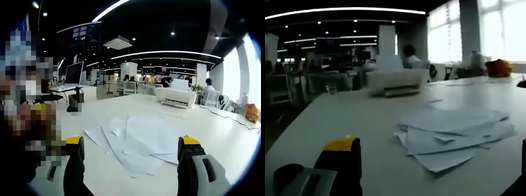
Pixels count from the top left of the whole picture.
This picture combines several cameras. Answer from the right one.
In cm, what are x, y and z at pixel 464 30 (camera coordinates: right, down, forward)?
(158.9, -159.6, 298.2)

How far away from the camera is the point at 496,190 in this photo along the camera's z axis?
16.2 centimetres

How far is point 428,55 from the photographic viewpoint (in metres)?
5.026

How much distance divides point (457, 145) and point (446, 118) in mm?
178

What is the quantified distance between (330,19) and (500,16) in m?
5.436

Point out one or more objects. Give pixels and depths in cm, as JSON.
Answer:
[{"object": "papers", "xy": [453, 131], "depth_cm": 38.2}, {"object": "white printer", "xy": [397, 80], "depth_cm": 99.0}, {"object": "white table", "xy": [354, 113], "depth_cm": 63.0}]

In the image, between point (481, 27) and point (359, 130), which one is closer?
point (359, 130)

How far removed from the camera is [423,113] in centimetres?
56.9

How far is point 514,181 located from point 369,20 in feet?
19.689

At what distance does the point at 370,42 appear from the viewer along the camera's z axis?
5768 millimetres

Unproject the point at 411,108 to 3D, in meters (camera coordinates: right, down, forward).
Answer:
(0.070, 0.046, 0.664)

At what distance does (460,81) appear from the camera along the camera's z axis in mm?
1285

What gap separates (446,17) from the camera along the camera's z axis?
143.62 inches

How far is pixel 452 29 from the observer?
3.519 m

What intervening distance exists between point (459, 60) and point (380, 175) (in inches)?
148.83

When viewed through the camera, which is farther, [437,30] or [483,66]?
[437,30]

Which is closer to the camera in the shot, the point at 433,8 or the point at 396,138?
the point at 396,138

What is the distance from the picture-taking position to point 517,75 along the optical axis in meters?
1.307
